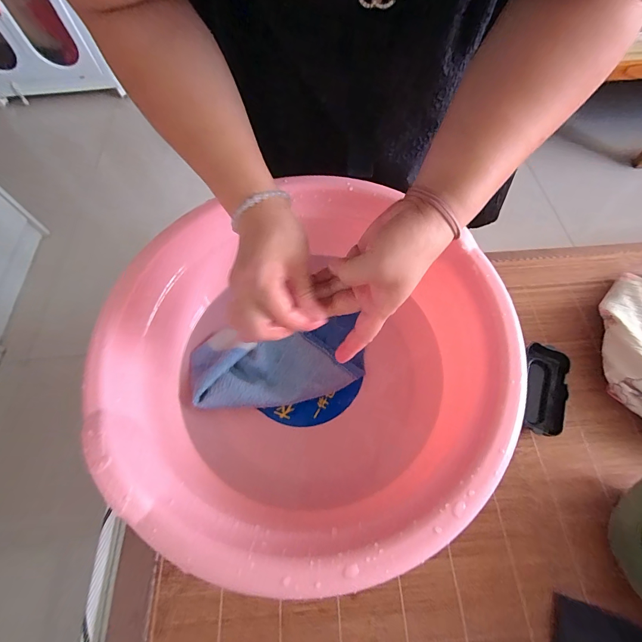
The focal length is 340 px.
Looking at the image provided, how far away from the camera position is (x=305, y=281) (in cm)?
27.5

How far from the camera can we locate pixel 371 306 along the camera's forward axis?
0.27 metres

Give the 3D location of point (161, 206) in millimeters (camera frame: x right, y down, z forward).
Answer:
(-823, -594, 1731)

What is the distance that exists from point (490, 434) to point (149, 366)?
32.9cm

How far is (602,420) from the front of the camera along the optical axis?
40.5 centimetres

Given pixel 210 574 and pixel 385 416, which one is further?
pixel 385 416

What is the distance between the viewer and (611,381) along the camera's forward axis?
1.329ft

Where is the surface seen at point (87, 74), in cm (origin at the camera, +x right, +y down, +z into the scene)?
(-100.7, -106.5, 142.4)

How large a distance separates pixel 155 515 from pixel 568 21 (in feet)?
1.42

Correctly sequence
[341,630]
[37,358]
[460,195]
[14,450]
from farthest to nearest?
1. [37,358]
2. [14,450]
3. [341,630]
4. [460,195]

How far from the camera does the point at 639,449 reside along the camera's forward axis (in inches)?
15.28

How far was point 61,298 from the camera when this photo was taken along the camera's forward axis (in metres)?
1.25

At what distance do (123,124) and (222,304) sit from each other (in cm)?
152.9

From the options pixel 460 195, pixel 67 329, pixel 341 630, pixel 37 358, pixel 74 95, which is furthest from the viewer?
pixel 74 95

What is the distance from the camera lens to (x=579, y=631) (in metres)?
0.32

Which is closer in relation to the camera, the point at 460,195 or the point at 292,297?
the point at 460,195

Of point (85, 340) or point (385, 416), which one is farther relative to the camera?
point (85, 340)

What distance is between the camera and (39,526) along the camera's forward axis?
0.99 metres

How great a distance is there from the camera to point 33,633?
3.068ft

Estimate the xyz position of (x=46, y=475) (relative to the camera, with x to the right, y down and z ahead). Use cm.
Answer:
(-81.0, 45.3, 103.9)

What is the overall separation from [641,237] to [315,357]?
6.585 ft

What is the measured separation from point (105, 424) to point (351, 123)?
37.9cm

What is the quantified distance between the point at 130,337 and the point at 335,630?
348 mm
